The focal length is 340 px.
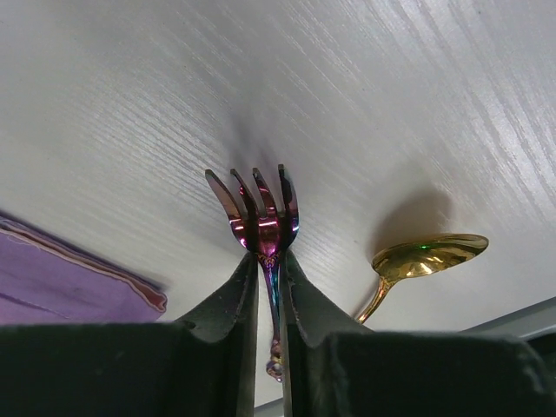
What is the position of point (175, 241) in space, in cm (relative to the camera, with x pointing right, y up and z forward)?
(-4.3, -1.2, 14.0)

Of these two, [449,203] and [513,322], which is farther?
[513,322]

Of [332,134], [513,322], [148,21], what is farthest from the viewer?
[513,322]

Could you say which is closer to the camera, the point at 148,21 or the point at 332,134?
the point at 148,21

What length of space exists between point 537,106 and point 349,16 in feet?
0.22

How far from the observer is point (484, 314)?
0.19 meters

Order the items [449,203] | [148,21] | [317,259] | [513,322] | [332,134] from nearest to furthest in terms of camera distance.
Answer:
[148,21], [332,134], [449,203], [317,259], [513,322]

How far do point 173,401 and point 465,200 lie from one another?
126 millimetres

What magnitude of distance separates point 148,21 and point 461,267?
157 mm

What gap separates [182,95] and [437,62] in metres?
0.07

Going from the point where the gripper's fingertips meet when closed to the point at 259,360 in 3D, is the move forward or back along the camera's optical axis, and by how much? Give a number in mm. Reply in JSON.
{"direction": "forward", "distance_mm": 70}

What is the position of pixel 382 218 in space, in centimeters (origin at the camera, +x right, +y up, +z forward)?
(4.1, -0.3, 13.5)

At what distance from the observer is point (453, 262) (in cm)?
12.8

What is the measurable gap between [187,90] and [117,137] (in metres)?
0.03

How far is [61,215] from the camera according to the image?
0.423ft

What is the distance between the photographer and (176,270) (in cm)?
15.3

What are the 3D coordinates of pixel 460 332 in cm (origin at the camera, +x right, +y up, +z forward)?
(1.8, -1.2, 3.4)

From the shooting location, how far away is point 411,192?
0.13 metres

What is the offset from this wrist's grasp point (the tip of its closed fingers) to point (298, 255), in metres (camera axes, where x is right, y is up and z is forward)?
(0.013, 0.001, 0.000)

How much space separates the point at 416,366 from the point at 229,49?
0.284 ft

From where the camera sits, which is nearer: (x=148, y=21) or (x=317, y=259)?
(x=148, y=21)

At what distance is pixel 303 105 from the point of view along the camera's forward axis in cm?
10.2

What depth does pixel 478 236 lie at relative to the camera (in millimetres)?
116

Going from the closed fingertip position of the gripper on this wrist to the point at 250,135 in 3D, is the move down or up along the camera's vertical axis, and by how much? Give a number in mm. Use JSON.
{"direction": "up", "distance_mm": 44}

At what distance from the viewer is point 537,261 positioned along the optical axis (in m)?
0.16

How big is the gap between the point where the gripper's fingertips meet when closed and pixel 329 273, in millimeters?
30

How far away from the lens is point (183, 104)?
101mm
